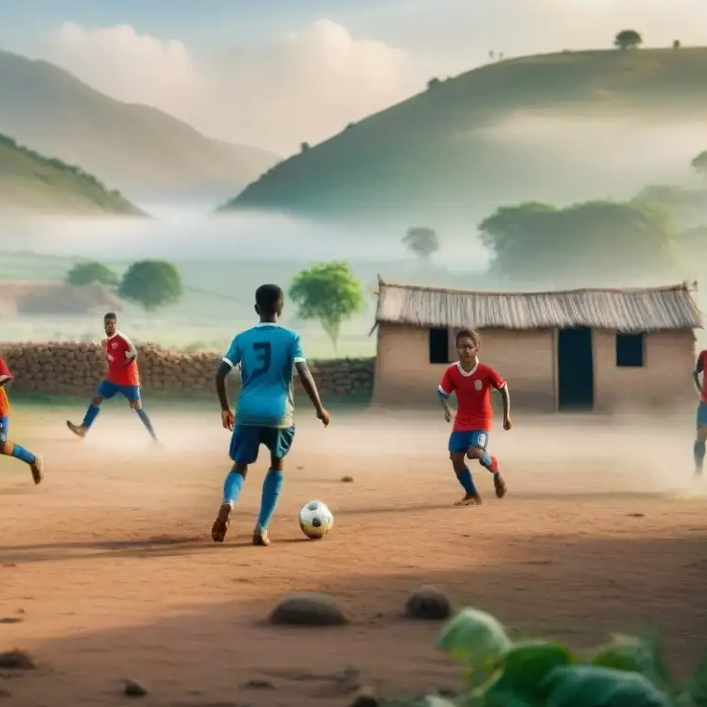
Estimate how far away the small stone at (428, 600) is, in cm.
728.9
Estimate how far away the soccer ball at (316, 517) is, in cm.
1033.6
